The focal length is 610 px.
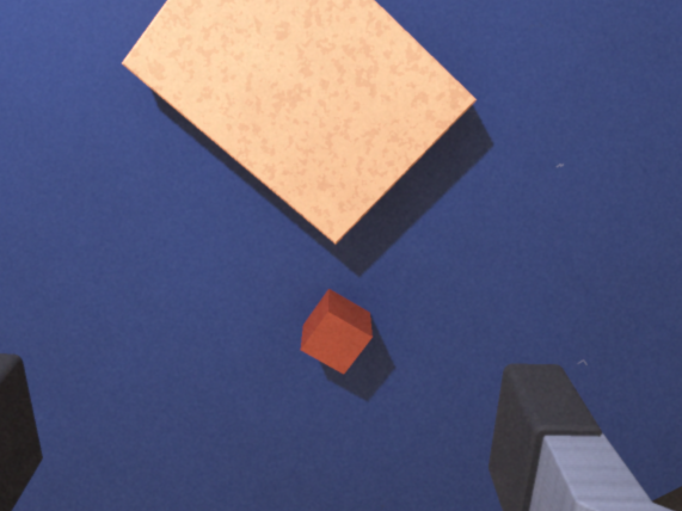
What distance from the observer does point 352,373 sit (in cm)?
29.7

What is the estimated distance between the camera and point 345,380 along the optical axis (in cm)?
29.9

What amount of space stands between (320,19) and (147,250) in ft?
0.42

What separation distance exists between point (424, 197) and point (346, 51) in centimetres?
7.3

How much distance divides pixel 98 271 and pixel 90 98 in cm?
7.8

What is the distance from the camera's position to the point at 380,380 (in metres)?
0.30

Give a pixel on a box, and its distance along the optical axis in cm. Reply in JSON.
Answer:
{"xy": [296, 73], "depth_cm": 22.3}

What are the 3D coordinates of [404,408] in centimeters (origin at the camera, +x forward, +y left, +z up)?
(30.5, -3.1, -7.5)

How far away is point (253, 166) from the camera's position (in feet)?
0.78

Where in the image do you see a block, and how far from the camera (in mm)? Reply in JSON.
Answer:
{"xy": [336, 331], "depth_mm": 263}

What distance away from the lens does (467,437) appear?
31.2cm

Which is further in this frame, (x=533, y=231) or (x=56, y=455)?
(x=56, y=455)

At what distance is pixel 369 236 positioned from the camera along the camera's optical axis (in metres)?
0.27

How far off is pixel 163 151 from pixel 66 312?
94 mm

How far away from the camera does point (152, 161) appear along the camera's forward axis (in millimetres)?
257

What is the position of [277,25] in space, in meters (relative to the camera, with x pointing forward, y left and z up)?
(0.217, 0.023, 0.082)

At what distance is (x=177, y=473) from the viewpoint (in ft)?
1.05
